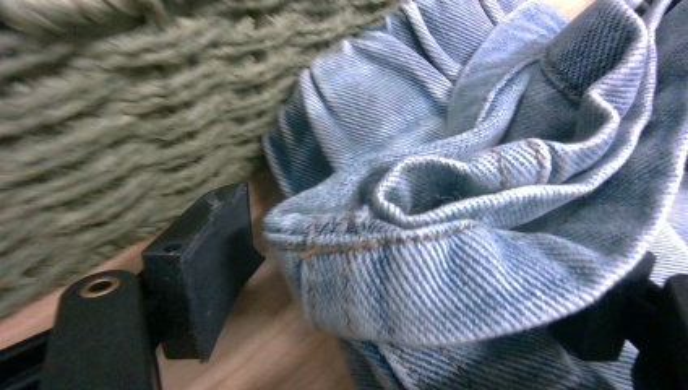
Question: Depth estimate for the spot at (601, 142), please. Use cm.
Answer: ~7.6 centimetres

Question: Depth estimate for the spot at (124, 54), please. Use cm.
Answer: ~6.2 centimetres

Question: Depth estimate for the spot at (398, 359), please. Use cm.
Answer: ~7.0 centimetres

Question: Depth estimate for the spot at (200, 225), please. Use cm.
Answer: ~7.1 centimetres

Question: Depth estimate for the spot at (487, 241), please. Use cm.
Answer: ~6.5 centimetres

Question: Depth estimate for the spot at (227, 103), please. Use cm.
Answer: ~8.9 centimetres

Question: Check whether the distance from the camera to the spot at (291, 249) exceeds 5 centimetres. Yes or no?
Answer: yes

Question: Roughly how far is the spot at (291, 249) from the spot at (124, 54) in the actual scene? Use cm.
Answer: ~4.7 centimetres

